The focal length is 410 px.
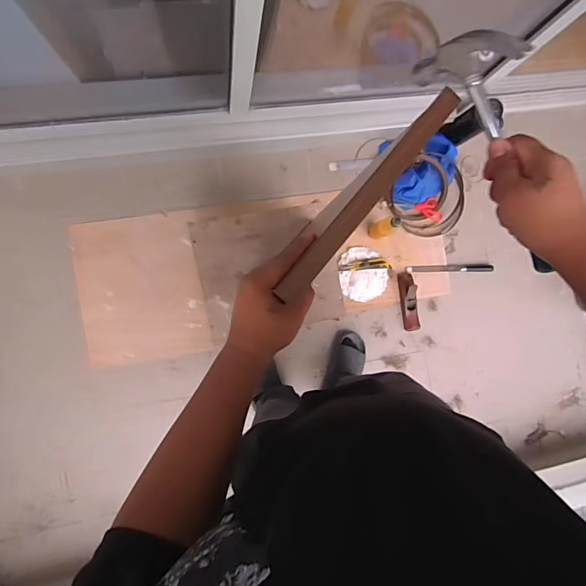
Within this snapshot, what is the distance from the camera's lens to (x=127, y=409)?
1.236 meters

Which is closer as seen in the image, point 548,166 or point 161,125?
point 548,166

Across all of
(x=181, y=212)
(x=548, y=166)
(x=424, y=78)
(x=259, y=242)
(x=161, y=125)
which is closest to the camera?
(x=548, y=166)

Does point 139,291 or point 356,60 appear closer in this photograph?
point 139,291

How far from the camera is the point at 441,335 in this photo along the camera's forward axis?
139.1 centimetres

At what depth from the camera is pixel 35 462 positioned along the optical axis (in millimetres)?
1198

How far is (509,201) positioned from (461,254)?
109.8 cm

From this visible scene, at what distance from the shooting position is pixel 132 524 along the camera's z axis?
36.8 cm

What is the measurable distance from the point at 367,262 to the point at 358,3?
812 mm

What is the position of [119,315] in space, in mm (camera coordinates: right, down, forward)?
(-518, 66, 1232)

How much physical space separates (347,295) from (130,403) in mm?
746

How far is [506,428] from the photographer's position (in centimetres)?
142.9

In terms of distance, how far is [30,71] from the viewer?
4.818ft

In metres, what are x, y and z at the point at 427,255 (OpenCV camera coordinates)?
(0.451, -0.124, 1.382)

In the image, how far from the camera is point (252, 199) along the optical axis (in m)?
1.371

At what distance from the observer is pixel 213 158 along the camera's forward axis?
1261mm

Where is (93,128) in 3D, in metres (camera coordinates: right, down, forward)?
(-0.542, -0.448, 1.125)

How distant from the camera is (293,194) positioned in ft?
4.547

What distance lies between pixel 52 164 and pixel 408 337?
47.37 inches

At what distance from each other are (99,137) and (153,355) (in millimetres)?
651

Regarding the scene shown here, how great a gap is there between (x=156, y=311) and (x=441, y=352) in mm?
938

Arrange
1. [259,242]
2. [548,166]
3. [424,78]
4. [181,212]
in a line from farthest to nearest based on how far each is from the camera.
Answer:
1. [181,212]
2. [259,242]
3. [424,78]
4. [548,166]
